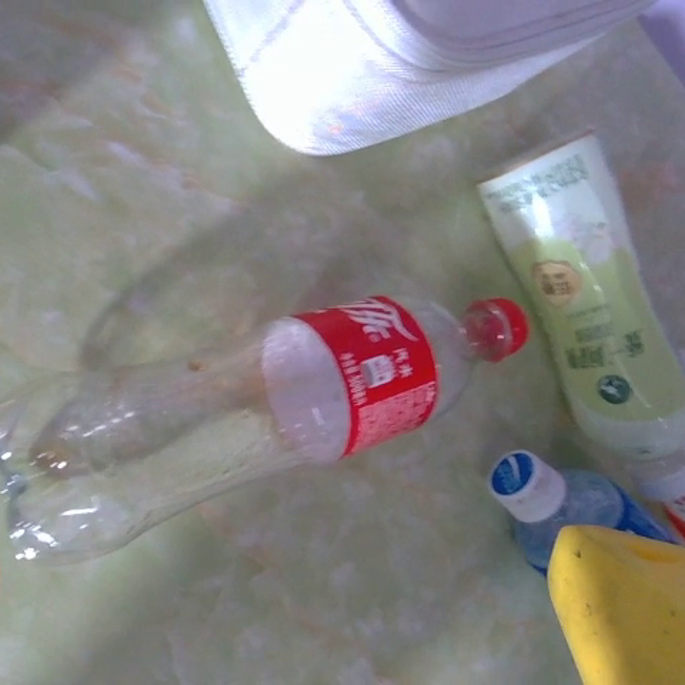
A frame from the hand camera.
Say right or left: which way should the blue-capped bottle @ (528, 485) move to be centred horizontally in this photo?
left
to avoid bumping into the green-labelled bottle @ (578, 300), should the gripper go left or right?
left
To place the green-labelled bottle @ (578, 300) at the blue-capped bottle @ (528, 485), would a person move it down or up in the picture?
down
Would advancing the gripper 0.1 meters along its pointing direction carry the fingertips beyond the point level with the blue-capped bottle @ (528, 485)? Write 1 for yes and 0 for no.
0
